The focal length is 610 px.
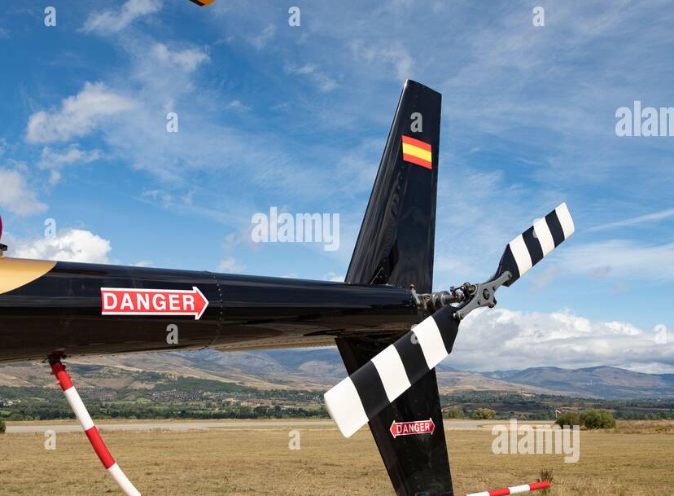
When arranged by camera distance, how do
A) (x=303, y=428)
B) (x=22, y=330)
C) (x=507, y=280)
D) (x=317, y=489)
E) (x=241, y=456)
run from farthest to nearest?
(x=303, y=428)
(x=241, y=456)
(x=317, y=489)
(x=507, y=280)
(x=22, y=330)

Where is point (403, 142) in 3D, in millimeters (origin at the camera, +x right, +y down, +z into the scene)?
(665, -1058, 6309)

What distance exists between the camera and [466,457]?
33.2 meters

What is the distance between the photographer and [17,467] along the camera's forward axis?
75.1ft

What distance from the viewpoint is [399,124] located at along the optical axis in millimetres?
6344

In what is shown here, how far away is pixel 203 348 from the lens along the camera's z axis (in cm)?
474

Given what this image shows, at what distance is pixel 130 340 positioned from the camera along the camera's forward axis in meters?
4.14

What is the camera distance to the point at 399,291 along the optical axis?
5.87 m

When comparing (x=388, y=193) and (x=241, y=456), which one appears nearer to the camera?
(x=388, y=193)

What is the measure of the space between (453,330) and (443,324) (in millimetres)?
137

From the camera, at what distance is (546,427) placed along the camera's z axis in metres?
76.9

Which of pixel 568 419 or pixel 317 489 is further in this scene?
pixel 568 419

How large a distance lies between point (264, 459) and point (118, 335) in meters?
27.1

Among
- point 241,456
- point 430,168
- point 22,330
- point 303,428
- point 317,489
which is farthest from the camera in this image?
point 303,428

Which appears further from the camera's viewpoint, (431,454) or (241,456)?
(241,456)

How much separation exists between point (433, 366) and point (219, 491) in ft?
49.7

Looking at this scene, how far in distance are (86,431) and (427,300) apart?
344 centimetres

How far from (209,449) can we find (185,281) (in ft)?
109

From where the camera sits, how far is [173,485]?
19243 millimetres

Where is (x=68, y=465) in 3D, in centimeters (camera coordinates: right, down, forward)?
(-1122, 911, 2465)

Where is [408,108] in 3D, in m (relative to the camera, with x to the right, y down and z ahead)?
(0.72, -1.42, 6.40)

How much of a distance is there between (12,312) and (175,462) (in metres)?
25.3

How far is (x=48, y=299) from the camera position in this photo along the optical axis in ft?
12.3
